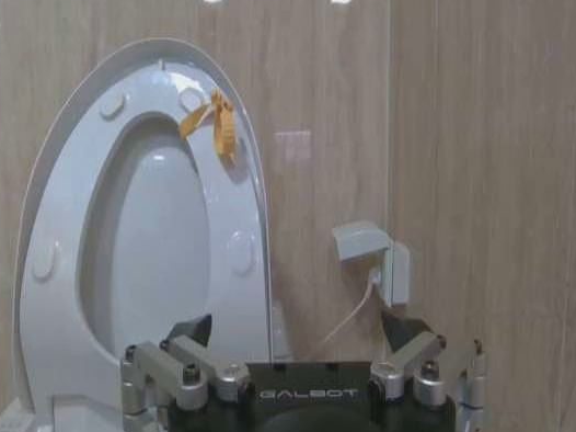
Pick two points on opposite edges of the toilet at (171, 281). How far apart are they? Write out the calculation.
True size ≈ 38.4 cm
Endpoints: (19, 243), (271, 307)
Size in the image = √((271 - 19)² + (307 - 243)²) = 260 px
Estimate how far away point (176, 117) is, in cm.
56.7
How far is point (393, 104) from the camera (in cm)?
84.7
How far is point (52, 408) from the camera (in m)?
0.553
